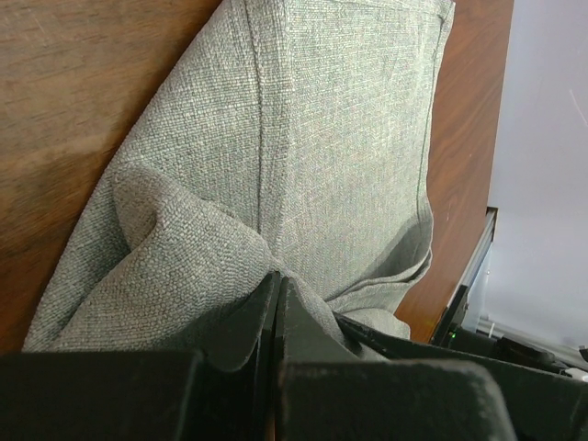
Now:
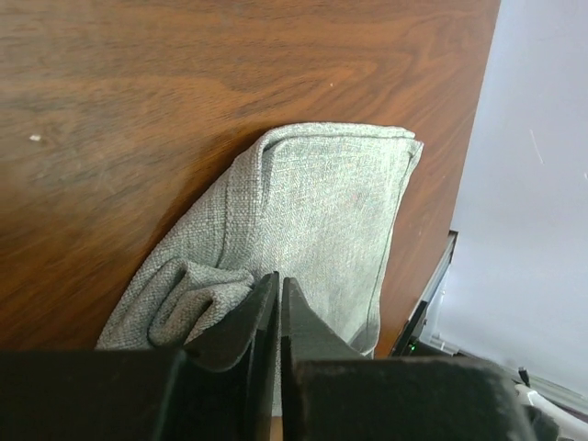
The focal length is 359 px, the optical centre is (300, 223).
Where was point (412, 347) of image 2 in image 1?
[452, 335]
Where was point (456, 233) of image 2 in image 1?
[495, 210]
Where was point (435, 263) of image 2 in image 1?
[472, 244]
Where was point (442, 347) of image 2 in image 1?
[492, 329]
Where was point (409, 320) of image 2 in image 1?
[448, 306]
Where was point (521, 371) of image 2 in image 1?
[582, 350]
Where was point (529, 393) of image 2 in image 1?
[584, 377]
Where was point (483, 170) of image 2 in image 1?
[518, 140]
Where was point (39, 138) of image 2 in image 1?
out of view
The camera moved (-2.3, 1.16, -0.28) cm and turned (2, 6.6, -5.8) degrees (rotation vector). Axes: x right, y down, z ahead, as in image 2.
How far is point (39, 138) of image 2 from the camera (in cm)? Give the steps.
Same point in image 1: out of view, so can't triangulate
Estimated depth ≈ 7.2 cm
